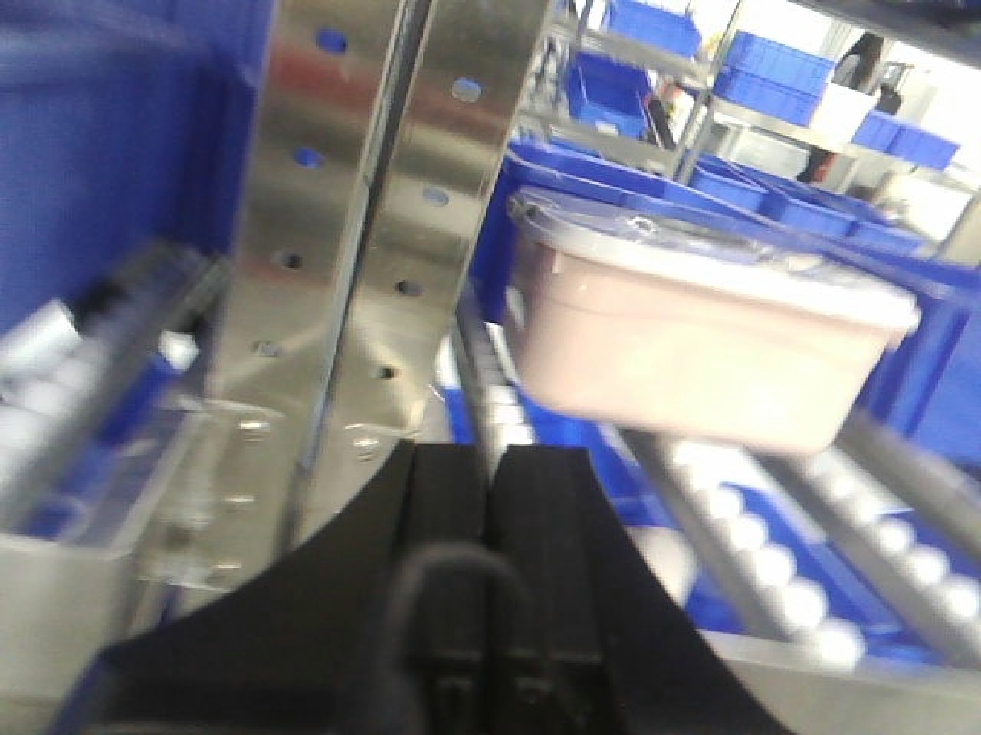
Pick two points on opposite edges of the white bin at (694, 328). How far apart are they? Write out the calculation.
Real size ~ 27.8 cm
Endpoints: (512, 290), (874, 367)
Apparent size = sqrt((874 - 512)**2 + (367 - 290)**2) = 370 px
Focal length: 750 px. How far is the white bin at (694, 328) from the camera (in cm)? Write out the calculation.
Depth = focal length * real size / apparent size = 750 * 27.8 / 370 = 56.4 cm
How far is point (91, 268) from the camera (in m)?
0.514
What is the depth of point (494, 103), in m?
0.323
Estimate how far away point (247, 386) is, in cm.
37.2
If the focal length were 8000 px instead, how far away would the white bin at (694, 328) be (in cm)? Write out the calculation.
Depth = focal length * real size / apparent size = 8000 * 27.8 / 370 = 601.1 cm
